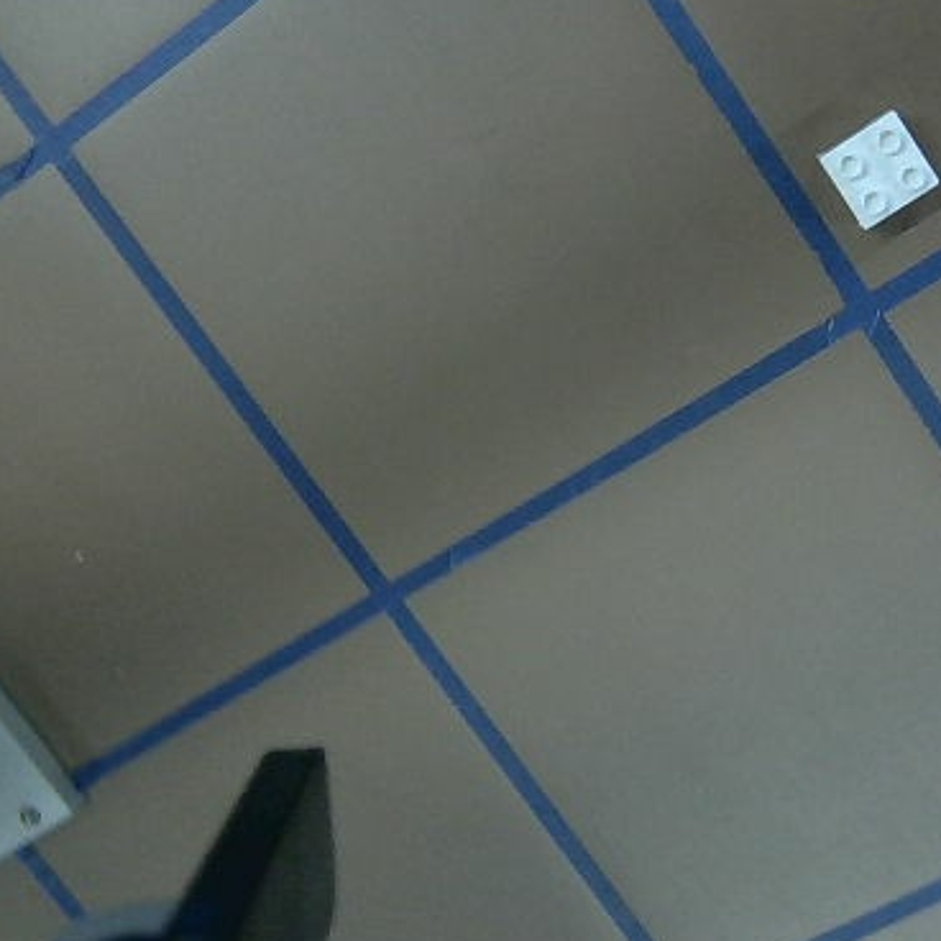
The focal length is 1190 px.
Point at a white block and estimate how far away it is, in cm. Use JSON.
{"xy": [878, 170], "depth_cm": 43.2}
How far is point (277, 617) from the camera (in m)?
0.53
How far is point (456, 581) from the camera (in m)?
0.51
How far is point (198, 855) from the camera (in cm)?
56.3
